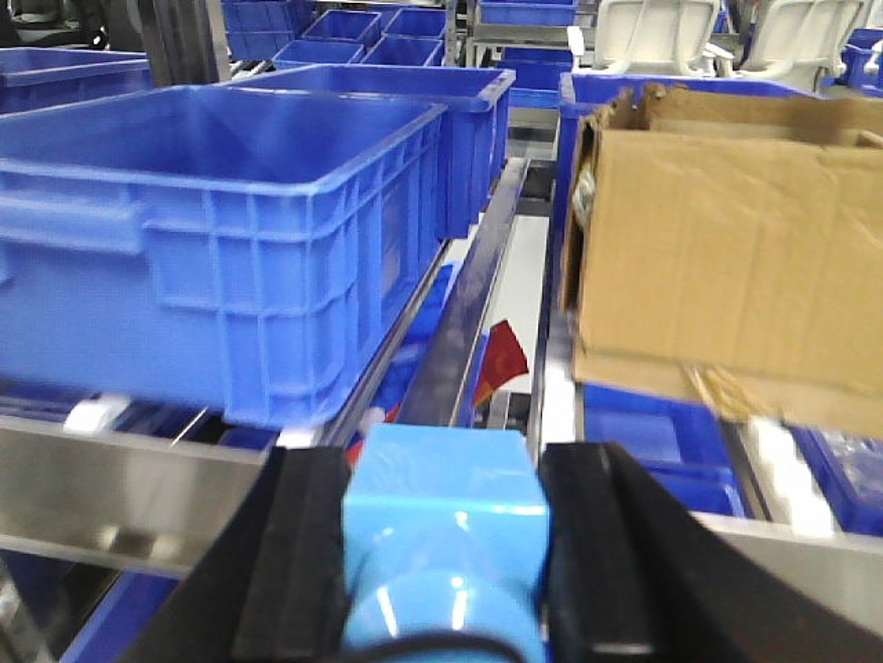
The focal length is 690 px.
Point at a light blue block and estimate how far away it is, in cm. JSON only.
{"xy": [439, 518], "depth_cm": 9.8}
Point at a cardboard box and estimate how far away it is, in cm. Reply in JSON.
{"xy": [733, 263], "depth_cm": 43.9}
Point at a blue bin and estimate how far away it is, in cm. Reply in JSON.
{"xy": [221, 221], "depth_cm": 38.3}
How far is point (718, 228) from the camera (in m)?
0.43
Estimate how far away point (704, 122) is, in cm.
70.3
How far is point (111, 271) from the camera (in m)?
0.42
